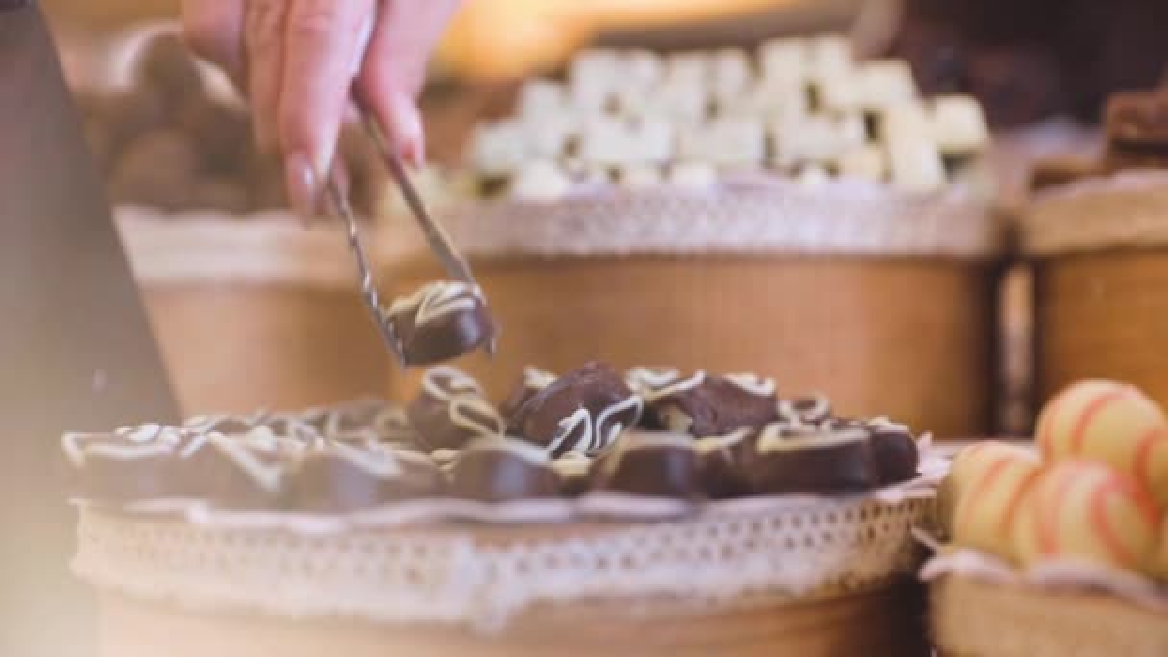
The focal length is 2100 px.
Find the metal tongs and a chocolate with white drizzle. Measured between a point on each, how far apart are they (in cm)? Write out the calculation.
Metal tongs: pixel (421, 219), depth: about 70.7 cm
Chocolate with white drizzle: pixel (360, 477), depth: about 50.5 cm
Difference across the image: about 7.2 cm
Depth difference = 70.7 - 50.5 = 20.2 cm
Straight-line distance = sqrt(difference across the image^2 + depth difference^2) = sqrt(7.2^2 + 20.2^2) = 21.4 cm
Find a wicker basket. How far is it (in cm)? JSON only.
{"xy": [748, 291], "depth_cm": 86.4}
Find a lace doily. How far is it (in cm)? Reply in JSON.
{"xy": [511, 559], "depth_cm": 49.1}
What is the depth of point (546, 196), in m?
0.882
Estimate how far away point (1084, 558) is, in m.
0.478
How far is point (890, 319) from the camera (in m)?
0.886
